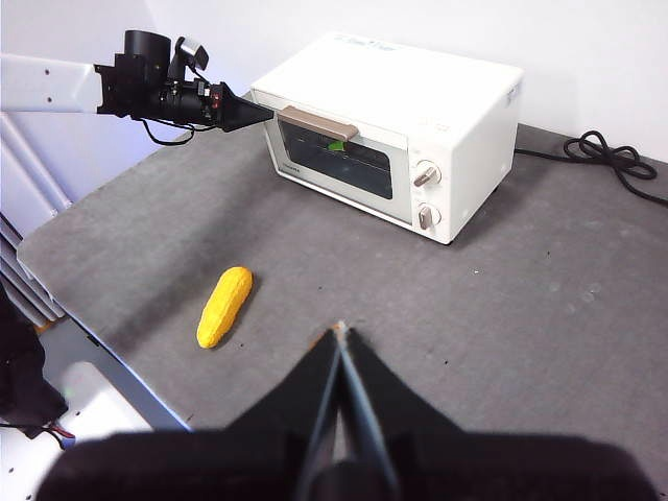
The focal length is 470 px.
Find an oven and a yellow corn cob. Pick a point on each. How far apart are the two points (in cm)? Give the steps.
Oven: pixel (406, 104), depth ≈ 63.7 cm
Yellow corn cob: pixel (225, 305), depth ≈ 66.2 cm
Offset across the image ≈ 37.1 cm
Depth offset = 66.2 − 63.7 = 2.5 cm
Straight-line distance = √(offset across the image² + depth offset²) = √(37.1² + 2.5²) = 37.2 cm
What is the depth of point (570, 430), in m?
0.52
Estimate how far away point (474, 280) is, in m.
0.68
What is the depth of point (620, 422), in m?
0.52
